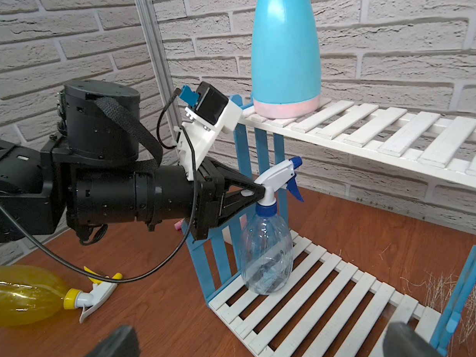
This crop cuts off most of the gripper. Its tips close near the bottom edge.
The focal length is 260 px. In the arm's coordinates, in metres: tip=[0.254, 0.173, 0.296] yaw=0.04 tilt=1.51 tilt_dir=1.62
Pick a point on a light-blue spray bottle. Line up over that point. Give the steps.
Light-blue spray bottle: pixel (285, 51)
Spot straight below the gripper: below the image
Error right in the image ≈ 0.028 m
Error up in the image ≈ 0.253 m
Image right, in the arm's axes = (cos(yaw), sin(yaw)) = (cos(0.04), sin(0.04)) = (0.999, 0.040)
Image up, in the arm's axes = (-sin(yaw), cos(yaw)) = (-0.040, 0.999)
Move = error right × image right + error up × image up = 0.028 × (0.999, 0.040) + 0.253 × (-0.040, 0.999) = (0.018, 0.254) m
Target = tip + move = (0.254, 0.173) + (0.018, 0.254) = (0.272, 0.427) m
Length of the move = √(0.018² + 0.254²) = 0.255 m
Lined up before moving (within 0.02 m)? 0.255 ≥ 0.02, so no
